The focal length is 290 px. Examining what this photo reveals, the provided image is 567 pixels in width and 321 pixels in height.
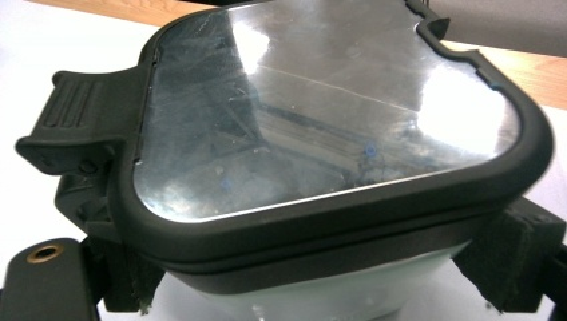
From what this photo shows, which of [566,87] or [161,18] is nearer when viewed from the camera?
[566,87]

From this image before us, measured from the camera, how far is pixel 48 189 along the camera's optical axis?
0.164 meters

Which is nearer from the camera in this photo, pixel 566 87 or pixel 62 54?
pixel 566 87

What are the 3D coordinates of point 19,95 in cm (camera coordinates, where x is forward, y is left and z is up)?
(22.5, 20.6, 5.0)

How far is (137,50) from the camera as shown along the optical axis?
0.830 ft

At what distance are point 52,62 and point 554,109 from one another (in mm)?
375

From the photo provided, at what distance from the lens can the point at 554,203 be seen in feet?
0.424

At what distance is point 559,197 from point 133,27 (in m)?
0.343

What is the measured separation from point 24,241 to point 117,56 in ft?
0.552

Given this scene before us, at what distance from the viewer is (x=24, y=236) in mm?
146

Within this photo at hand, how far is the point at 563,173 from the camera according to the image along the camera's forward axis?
0.456ft

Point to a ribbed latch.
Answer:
(72,127)

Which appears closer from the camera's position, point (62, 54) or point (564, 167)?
point (564, 167)

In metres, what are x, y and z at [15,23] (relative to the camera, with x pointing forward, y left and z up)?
(0.312, 0.288, 0.147)

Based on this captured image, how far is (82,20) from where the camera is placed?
0.995 ft

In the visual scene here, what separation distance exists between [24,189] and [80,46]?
0.541 ft

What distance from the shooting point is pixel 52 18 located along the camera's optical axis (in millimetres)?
314

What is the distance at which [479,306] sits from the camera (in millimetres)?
108
